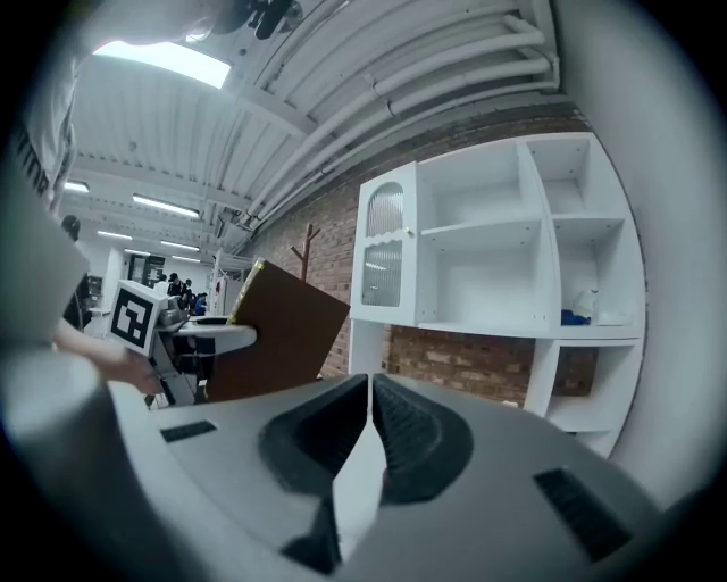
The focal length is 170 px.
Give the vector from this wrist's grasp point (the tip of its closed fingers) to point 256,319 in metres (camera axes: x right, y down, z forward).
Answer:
(-0.141, -0.014, 0.092)

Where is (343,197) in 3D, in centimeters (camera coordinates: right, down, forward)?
(-22.5, -81.7, 139.1)

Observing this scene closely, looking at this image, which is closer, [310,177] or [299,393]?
[299,393]

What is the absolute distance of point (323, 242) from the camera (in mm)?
1474

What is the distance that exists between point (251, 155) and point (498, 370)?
9.479 feet

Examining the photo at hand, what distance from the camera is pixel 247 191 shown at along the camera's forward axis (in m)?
2.190

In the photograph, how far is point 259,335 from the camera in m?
0.201

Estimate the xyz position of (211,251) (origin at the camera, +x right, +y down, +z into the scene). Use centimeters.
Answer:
(-404.2, -98.5, 343.9)

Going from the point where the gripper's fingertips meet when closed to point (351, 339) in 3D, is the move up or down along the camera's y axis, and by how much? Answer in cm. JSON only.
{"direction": "down", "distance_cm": 15.7}

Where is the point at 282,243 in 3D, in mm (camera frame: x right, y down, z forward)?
(-1152, -614, 2089)

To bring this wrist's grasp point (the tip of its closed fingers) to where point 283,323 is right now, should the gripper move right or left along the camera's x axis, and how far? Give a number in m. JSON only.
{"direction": "left", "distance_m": 0.113}

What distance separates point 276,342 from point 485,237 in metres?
0.662

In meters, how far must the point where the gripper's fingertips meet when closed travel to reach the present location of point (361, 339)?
0.676

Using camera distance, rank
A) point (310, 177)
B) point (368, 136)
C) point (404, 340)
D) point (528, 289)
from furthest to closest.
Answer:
point (310, 177) > point (368, 136) > point (404, 340) > point (528, 289)

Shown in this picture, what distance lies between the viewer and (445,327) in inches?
19.84

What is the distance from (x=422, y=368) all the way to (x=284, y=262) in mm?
1890

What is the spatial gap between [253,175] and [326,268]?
1944 mm

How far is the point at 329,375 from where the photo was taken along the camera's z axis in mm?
1228

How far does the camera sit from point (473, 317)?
638mm

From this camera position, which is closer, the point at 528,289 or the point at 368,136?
the point at 528,289

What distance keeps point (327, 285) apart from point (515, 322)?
3.998ft

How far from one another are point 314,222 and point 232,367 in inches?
66.89

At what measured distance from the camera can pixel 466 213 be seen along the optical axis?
684 mm

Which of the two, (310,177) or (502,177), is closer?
(502,177)

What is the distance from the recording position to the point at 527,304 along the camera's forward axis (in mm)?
509

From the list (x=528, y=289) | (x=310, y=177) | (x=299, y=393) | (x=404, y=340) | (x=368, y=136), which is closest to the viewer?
(x=299, y=393)

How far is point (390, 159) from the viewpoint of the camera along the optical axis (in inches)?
43.76
